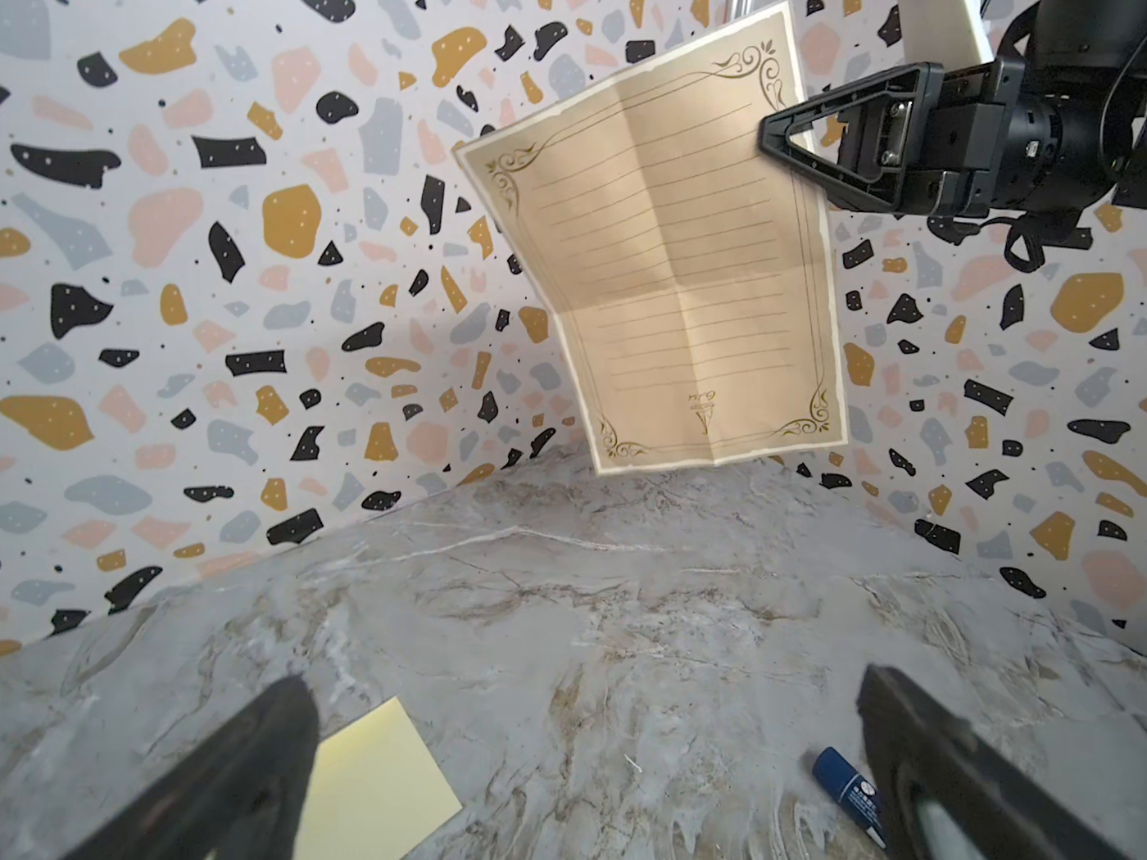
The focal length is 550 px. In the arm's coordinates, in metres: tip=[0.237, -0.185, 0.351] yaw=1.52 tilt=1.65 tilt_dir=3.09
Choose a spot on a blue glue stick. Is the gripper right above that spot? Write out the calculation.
Blue glue stick: at (847, 791)
Where the gripper would land: below the image
Offset right in the image ≈ 0.205 m
Offset up in the image ≈ 0.202 m
Image right, in the arm's axes = (cos(yaw), sin(yaw)) = (cos(1.52), sin(1.52)) = (0.051, 0.999)
Image up, in the arm's axes = (-sin(yaw), cos(yaw)) = (-0.999, 0.051)
Move = offset right × image right + offset up × image up = 0.205 × (0.051, 0.999) + 0.202 × (-0.999, 0.051) = (-0.191, 0.215) m
New position = tip + move = (0.237, -0.185) + (-0.191, 0.215) = (0.046, 0.030) m
Length of the move = √((-0.191)² + 0.215²) = 0.288 m
Lined up (within 0.02 m)? 0.288 ≥ 0.02, so no
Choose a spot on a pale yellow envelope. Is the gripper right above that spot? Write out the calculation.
Pale yellow envelope: at (374, 787)
Where the gripper would land: below the image
Offset right in the image ≈ -0.143 m
Offset up in the image ≈ 0.207 m
Image right, in the arm's axes = (cos(yaw), sin(yaw)) = (cos(1.52), sin(1.52)) = (0.051, 0.999)
Image up, in the arm's axes = (-sin(yaw), cos(yaw)) = (-0.999, 0.051)
Move = offset right × image right + offset up × image up = -0.143 × (0.051, 0.999) + 0.207 × (-0.999, 0.051) = (-0.214, -0.132) m
New position = tip + move = (0.237, -0.185) + (-0.214, -0.132) = (0.023, -0.317) m
Length of the move = √((-0.214)² + (-0.132)²) = 0.251 m
Lined up (within 0.02 m)? 0.251 ≥ 0.02, so no
